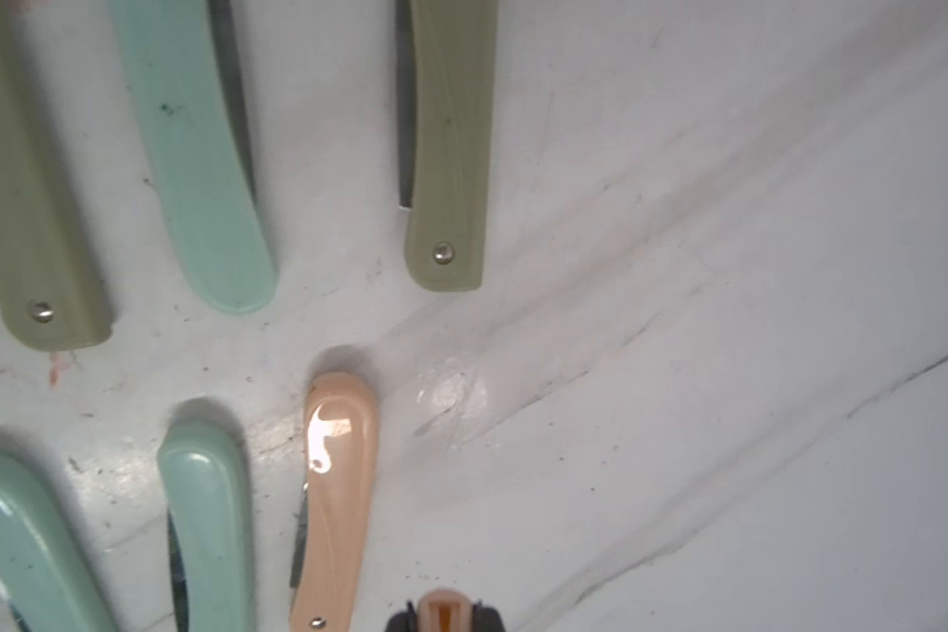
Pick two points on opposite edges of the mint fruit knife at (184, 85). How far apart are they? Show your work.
Actual span ≈ 2.3 cm
Opposite edges: (134, 97), (240, 72)
Span in the image = √((240 − 134)² + (97 − 72)²) = 109 px
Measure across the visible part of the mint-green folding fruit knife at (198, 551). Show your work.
Actual span ≈ 2.6 cm
Opposite edges: (169, 555), (252, 546)
Span in the image = √((252 − 169)² + (555 − 546)²) = 83 px
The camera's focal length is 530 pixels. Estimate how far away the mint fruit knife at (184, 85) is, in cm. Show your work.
Depth = focal length × actual span ÷ span in the image = 530 × 2.3 ÷ 109 = 11.2 cm
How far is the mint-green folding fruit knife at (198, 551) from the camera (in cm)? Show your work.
Depth = focal length × actual span ÷ span in the image = 530 × 2.6 ÷ 83 = 16.6 cm
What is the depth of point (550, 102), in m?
0.140
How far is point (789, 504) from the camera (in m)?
0.222
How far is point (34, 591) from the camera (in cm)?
15.8
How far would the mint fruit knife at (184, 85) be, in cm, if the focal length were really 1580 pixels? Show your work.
Depth = focal length × actual span ÷ span in the image = 1580 × 2.3 ÷ 109 = 33.3 cm
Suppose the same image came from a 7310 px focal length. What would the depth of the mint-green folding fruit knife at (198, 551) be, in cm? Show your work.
Depth = focal length × actual span ÷ span in the image = 7310 × 2.6 ÷ 83 = 229.0 cm
